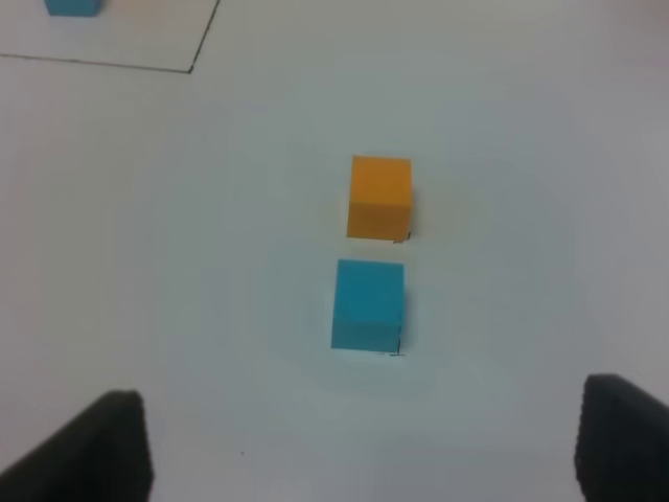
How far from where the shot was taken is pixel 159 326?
0.399 meters

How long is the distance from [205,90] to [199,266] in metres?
0.169

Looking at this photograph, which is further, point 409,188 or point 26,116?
point 26,116

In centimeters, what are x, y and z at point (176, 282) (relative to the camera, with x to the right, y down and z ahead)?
(-10.5, 2.0, 41.7)

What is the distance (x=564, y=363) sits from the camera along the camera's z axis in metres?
0.397

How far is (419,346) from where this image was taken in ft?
1.308

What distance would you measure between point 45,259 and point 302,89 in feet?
0.775

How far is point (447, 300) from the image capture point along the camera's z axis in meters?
0.417

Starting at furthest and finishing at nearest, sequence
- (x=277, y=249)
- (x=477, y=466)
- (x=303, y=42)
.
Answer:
(x=303, y=42) > (x=277, y=249) > (x=477, y=466)

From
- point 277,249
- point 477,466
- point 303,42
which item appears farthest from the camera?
point 303,42

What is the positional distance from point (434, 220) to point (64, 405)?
0.870ft

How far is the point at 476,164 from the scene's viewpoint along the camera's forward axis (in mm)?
484

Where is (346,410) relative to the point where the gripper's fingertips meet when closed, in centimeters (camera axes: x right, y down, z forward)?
(0.3, 6.3, 25.3)

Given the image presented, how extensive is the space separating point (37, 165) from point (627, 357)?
0.424 meters

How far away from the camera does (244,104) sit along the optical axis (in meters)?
0.511

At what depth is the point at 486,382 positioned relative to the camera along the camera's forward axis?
1.271ft

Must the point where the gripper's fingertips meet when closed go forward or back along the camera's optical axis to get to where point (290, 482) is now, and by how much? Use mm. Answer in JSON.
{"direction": "forward", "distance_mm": 230}

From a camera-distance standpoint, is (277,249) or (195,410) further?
(277,249)

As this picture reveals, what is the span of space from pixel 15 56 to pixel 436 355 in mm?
420

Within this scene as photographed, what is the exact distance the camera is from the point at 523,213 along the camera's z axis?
0.460m

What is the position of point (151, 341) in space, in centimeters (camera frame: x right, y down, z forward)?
(-11.4, 5.5, 39.3)

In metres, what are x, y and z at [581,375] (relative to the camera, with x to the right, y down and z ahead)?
(0.150, 0.076, 0.393)

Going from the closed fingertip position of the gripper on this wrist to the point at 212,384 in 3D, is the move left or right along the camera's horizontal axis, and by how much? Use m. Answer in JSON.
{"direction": "left", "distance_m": 0.076}

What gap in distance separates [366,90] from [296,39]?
85 mm

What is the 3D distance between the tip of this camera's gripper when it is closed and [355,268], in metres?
0.260

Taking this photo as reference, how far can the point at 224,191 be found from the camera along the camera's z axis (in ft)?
1.510

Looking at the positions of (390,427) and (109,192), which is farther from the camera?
(109,192)
